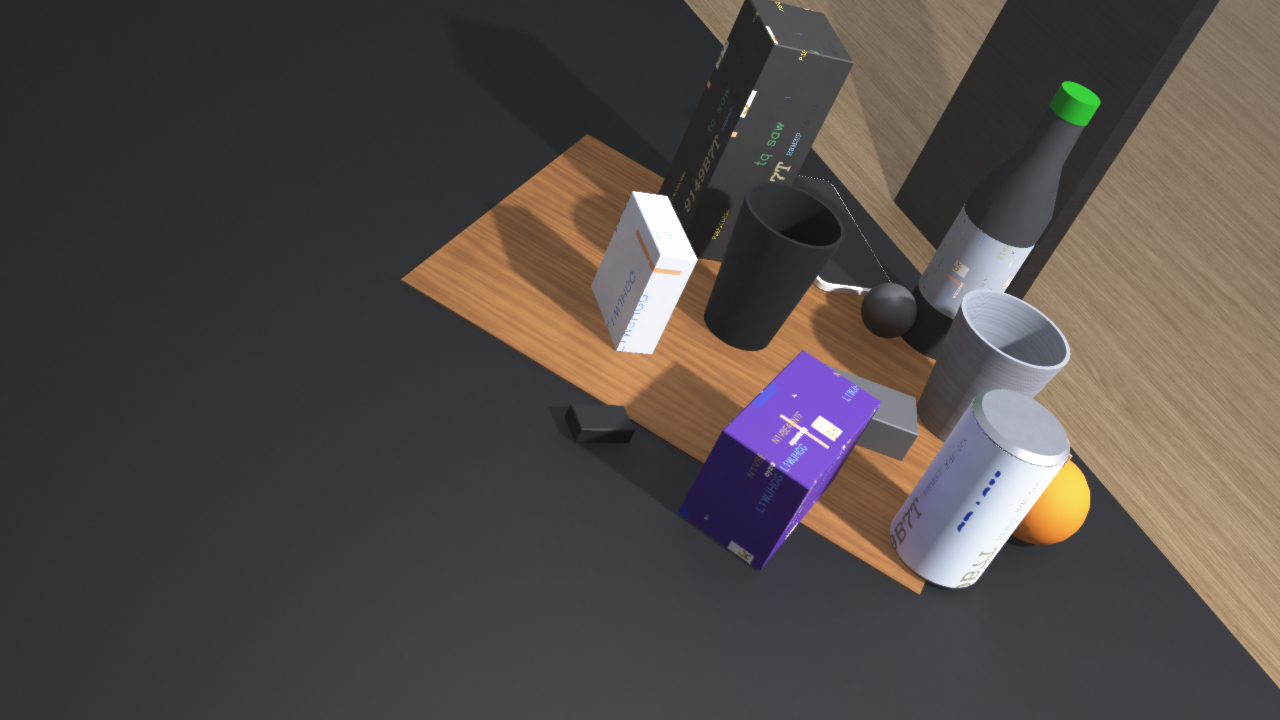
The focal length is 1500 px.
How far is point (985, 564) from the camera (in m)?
0.953
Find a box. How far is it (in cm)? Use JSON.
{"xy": [643, 273], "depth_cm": 99.6}
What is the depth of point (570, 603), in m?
0.836
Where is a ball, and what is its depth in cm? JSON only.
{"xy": [888, 310], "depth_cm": 113.3}
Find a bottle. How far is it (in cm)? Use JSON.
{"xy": [999, 220], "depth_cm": 109.0}
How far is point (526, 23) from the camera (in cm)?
134.9
